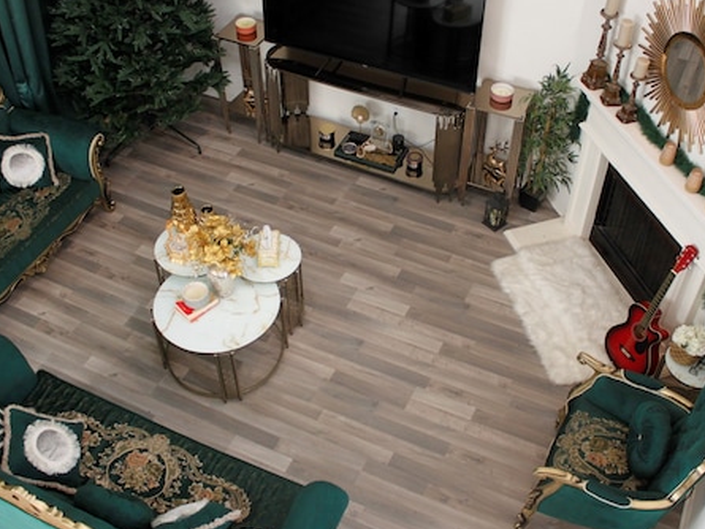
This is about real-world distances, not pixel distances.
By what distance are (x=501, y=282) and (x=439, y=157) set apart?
0.93 metres

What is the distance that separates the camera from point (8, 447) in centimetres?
313

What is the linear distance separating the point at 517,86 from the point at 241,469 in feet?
9.50

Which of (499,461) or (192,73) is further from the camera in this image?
(192,73)

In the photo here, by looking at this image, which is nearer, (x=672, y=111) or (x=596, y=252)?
(x=672, y=111)

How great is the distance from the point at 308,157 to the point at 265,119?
0.42 meters

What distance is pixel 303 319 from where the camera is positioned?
4391mm

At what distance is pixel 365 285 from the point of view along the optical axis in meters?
4.59

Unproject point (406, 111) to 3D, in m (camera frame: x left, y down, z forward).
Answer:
(-0.37, -1.05, 5.29)

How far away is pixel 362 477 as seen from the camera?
3709 mm

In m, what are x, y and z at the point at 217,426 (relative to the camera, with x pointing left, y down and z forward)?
(0.68, 0.82, 3.92)

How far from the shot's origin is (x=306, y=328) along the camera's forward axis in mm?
4353

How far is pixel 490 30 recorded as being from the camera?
4.66m

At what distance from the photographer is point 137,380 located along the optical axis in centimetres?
413

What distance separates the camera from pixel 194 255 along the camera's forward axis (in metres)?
3.76

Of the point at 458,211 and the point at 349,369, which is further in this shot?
the point at 458,211

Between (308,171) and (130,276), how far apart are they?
145 centimetres

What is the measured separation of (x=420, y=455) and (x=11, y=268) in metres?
2.39

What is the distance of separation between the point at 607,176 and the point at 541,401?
145cm

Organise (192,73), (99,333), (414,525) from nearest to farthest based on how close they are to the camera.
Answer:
1. (414,525)
2. (99,333)
3. (192,73)

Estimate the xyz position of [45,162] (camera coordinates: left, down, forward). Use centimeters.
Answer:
(183, -61, 460)

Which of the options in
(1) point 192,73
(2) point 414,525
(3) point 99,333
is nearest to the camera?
(2) point 414,525

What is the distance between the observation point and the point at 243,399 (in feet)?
13.2
